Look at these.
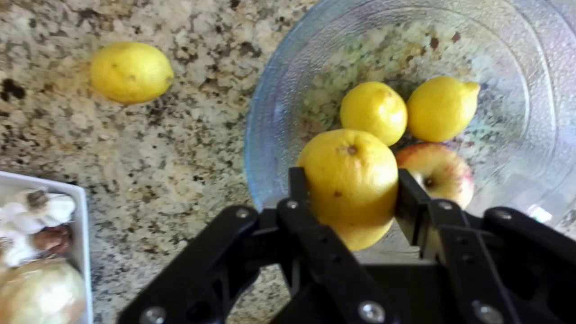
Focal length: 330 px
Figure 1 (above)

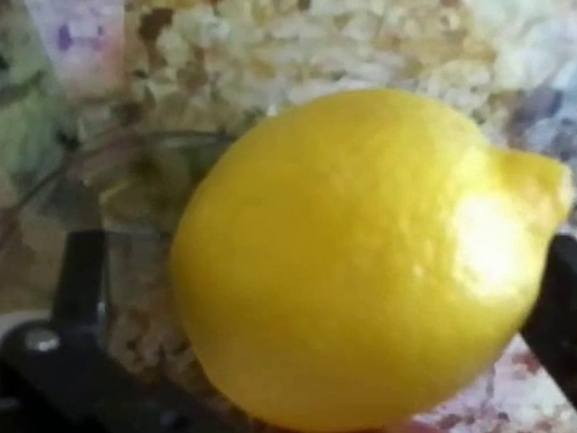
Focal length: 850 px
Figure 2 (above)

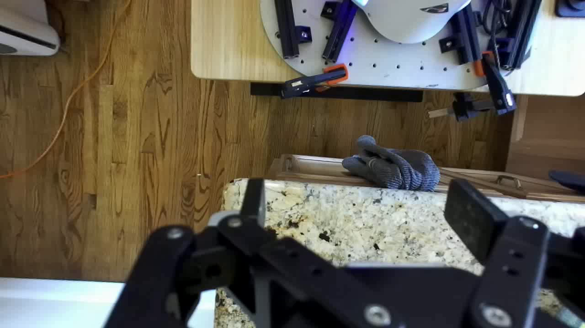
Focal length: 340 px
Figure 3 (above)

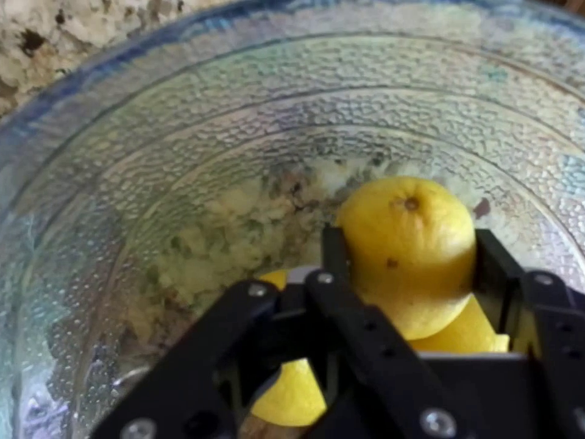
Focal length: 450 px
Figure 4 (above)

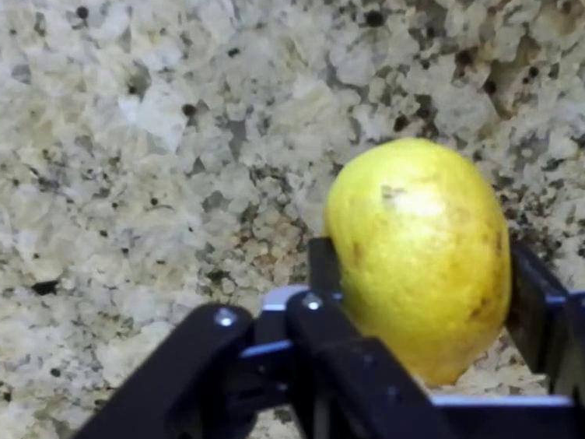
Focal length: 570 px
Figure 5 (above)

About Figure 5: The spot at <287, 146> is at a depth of 0.223m.
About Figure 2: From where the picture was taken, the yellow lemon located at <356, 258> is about 0.137m away.
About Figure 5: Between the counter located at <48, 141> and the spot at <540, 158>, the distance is 0.192m.
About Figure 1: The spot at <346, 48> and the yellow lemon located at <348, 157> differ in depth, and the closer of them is the yellow lemon located at <348, 157>.
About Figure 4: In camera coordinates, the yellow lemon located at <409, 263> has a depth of 0.144m.
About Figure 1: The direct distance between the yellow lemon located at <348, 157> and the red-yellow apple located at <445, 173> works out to 0.189m.
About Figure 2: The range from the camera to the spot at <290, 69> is 0.176m.
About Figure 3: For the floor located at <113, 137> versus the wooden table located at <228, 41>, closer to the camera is the wooden table.
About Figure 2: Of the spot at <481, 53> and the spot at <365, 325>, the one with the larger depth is the spot at <481, 53>.
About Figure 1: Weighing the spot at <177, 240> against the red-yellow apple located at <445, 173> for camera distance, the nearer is the red-yellow apple located at <445, 173>.
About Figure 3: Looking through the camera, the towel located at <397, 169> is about 0.607m away.
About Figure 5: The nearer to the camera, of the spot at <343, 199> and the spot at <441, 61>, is the spot at <343, 199>.
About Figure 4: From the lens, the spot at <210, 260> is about 0.219m away.
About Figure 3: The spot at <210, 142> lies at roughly 1.433m from the camera.
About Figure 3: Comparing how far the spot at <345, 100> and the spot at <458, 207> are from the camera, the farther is the spot at <345, 100>.
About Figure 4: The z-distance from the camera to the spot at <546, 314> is 0.097m.
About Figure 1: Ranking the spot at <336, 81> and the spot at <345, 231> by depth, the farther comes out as the spot at <336, 81>.
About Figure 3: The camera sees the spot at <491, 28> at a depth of 0.528m.
